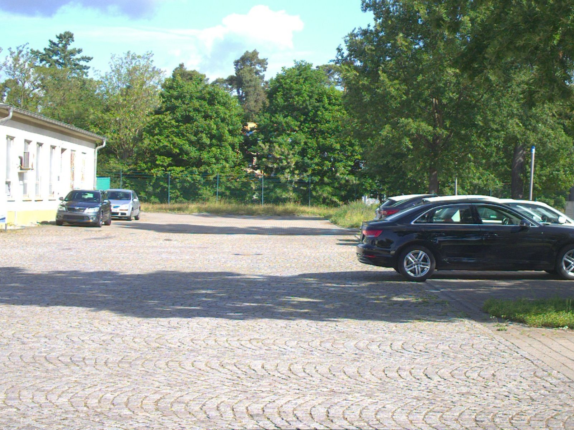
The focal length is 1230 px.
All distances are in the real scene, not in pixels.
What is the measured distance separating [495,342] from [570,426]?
15.1ft

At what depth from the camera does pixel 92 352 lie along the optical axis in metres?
11.5

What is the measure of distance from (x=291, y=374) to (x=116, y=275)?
548 inches

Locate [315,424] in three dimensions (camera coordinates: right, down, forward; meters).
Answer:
(0.19, 1.37, 8.11)

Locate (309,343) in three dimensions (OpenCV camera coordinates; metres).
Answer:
(0.22, 1.30, 12.52)

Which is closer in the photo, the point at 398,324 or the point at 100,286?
the point at 398,324

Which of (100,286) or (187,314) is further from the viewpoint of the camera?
(100,286)

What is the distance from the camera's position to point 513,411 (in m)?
8.73

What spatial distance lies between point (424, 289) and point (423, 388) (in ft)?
33.4

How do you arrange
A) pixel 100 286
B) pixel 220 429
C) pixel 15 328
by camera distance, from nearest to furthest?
pixel 220 429 → pixel 15 328 → pixel 100 286

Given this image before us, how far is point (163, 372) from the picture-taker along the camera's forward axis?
1024 centimetres

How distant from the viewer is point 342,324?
14.4 m

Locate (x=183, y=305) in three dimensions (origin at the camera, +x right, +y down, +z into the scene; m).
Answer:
(-1.40, 1.22, 16.74)

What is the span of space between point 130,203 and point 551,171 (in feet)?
67.1

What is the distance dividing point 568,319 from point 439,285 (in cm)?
681

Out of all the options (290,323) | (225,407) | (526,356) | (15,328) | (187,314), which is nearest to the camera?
(225,407)

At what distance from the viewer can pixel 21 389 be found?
9307 millimetres

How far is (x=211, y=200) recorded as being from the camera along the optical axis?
75.7 metres

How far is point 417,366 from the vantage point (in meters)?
10.8

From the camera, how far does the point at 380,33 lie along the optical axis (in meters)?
44.1

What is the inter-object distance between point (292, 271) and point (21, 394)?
15478 millimetres

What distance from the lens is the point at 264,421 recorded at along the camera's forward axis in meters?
8.18
